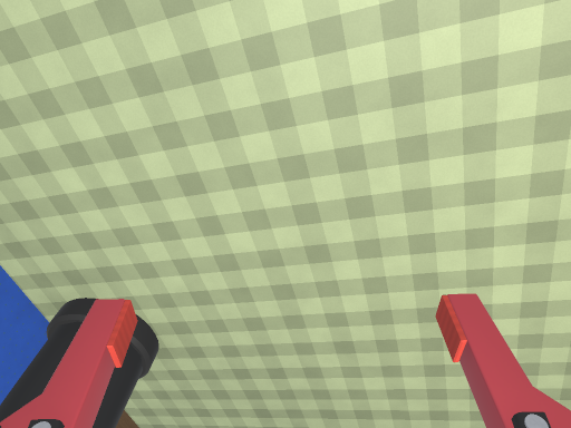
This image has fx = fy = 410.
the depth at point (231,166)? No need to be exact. 24 centimetres.
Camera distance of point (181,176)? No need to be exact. 25 centimetres.
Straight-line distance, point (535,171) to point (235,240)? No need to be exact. 18 centimetres.
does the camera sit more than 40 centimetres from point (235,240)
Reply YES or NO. NO.
